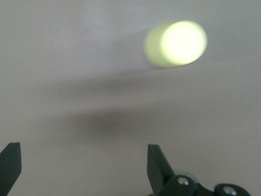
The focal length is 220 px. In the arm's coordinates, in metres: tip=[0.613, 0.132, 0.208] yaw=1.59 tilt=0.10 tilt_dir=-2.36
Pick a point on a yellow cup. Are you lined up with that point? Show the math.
Yellow cup: at (175, 44)
Going straight down, the gripper lands at: (101, 99)
Error right in the picture ≈ 0.103 m
Error up in the picture ≈ 0.087 m
Picture right, in the arm's axes = (cos(yaw), sin(yaw)) = (cos(1.59), sin(1.59)) = (-0.019, 1.000)
Picture up, in the arm's axes = (-sin(yaw), cos(yaw)) = (-1.000, -0.019)
Move = error right × picture right + error up × picture up = 0.103 × (-0.019, 1.000) + 0.087 × (-1.000, -0.019) = (-0.089, 0.101) m
New position = tip + move = (0.613, 0.132) + (-0.089, 0.101) = (0.524, 0.233) m
Distance to move = √((-0.089)² + 0.101²) = 0.135 m
Lined up (within 0.02 m)? 0.135 ≥ 0.02, so no
